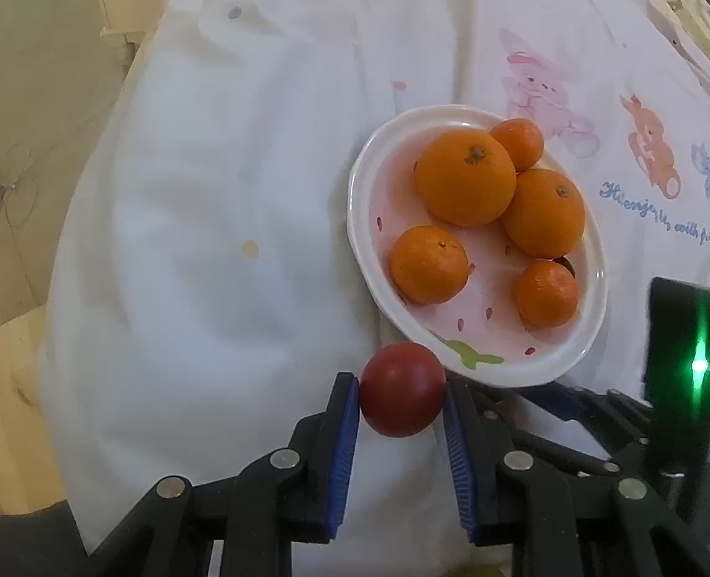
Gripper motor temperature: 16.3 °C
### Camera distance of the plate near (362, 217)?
approx. 210 millimetres

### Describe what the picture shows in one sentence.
A black gripper holds a round red object beside a plate of orange fruits on a white cloth with printed animals.

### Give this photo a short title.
Gripper and fruit plate

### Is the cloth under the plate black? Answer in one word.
No

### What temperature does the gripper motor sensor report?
The gripper motor temperature is 16.3 °C.

